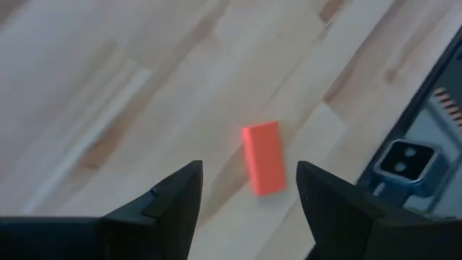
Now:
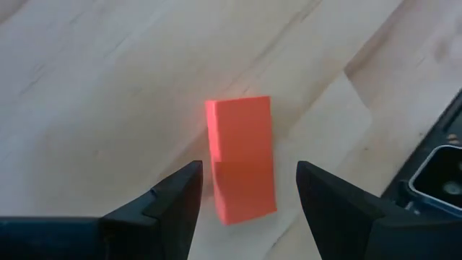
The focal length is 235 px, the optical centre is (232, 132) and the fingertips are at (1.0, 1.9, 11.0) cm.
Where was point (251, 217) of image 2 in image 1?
[273, 192]
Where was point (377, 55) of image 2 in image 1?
[346, 84]
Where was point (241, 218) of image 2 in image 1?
[267, 192]
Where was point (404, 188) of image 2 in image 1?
[372, 171]
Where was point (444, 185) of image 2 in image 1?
[395, 165]
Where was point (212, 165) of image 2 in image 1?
[248, 164]
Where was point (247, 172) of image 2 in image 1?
[269, 166]
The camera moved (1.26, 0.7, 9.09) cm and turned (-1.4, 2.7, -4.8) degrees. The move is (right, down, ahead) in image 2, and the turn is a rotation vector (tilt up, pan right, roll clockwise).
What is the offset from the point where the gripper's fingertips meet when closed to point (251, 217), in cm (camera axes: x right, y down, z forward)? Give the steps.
In image 1: (273, 192)
Lens distortion: small
With the camera's turn undone = (273, 192) rotated by (1.4, -2.7, 4.8) degrees = (257, 188)
Shift in y = 188 - 217 = -29 px
Pixels from centre = 188 - 132 = 56 px
Depth = (focal length * move down - pixels from centre * move ahead) / shift = (235 * 0.7 - 56 * 9.09) / (-29) = (164.5 - 509.04) / (-29) = -344.54 / (-29) = 11.9 cm
Right of the camera = (x - centre x) * depth / focal length = (251 - 232) * 11.9 / 235 = 1.0 cm
Down from the camera = (y - centre y) * depth / focal length = (217 - 132) * 11.9 / 235 = 4.3 cm
From the fingertips = (right, down, depth) - fingertips = (1.0, 4.3, 11.9) - (1.0, 1.9, 11.0) = (0.0, 2.4, 0.9) cm
Between the fingers? no
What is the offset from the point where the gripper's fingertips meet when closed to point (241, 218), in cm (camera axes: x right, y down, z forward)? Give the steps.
In image 1: (267, 192)
Lens distortion: small
With the camera's turn undone = (267, 192) rotated by (1.4, -2.7, 4.8) degrees = (251, 188)
Shift in y = 188 - 218 = -30 px
Pixels from centre = 188 - 132 = 56 px
Depth = (focal length * move down - pixels from centre * move ahead) / shift = (235 * 0.7 - 56 * 9.09) / (-30) = (164.5 - 509.04) / (-30) = -344.54 / (-30) = 11.5 cm
Right of the camera = (x - centre x) * depth / focal length = (241 - 232) * 11.5 / 235 = 0.4 cm
Down from the camera = (y - centre y) * depth / focal length = (218 - 132) * 11.5 / 235 = 4.2 cm
From the fingertips = (right, down, depth) - fingertips = (0.4, 4.2, 11.5) - (1.0, 1.9, 11.0) = (-0.6, 2.3, 0.5) cm
Between the fingers? no
